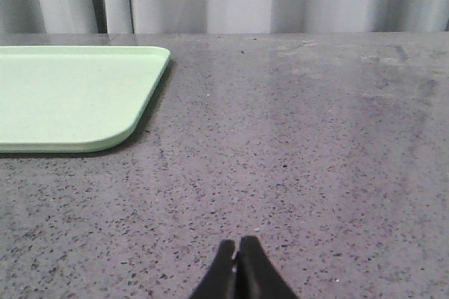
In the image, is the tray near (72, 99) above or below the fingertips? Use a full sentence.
In the image, the tray near (72, 99) is above the fingertips.
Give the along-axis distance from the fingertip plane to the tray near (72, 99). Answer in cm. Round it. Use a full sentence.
Along the gripper's pointing direction, the tray lies ahead of the fingertips by 27cm.
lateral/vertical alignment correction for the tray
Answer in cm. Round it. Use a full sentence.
To face the tray head-on, the hand should translate 17cm left and 0cm up.
